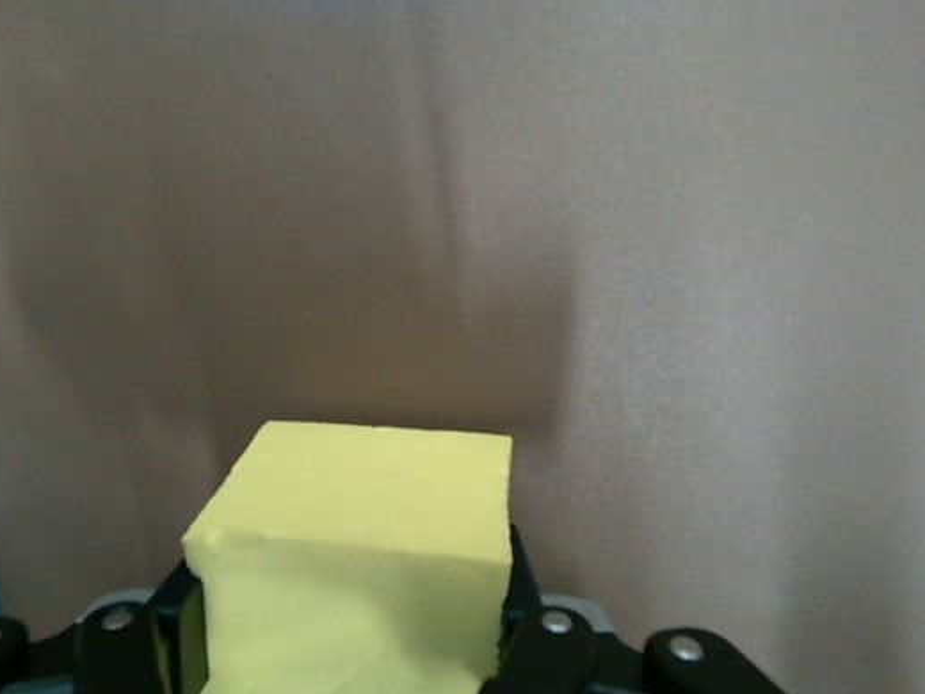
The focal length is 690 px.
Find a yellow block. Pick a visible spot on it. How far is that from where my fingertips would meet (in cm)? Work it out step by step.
Where the fingertips would meet: pixel (362, 580), depth ≈ 16.4 cm
Yellow block: pixel (351, 547), depth ≈ 12.5 cm
Ahead = object depth − fingertip depth = 12.5 − 16.4 = -3.9 cm
Right of the fingertips ≈ 0.0 cm
Down from the fingertips ≈ -2.1 cm
Straight-line distance = √(ahead² + right² + down²) = √((-3.9)² + 0.0² + (-2.1)²) = 4.4 cm
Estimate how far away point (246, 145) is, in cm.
17.0
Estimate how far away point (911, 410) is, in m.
0.169
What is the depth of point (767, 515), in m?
0.179
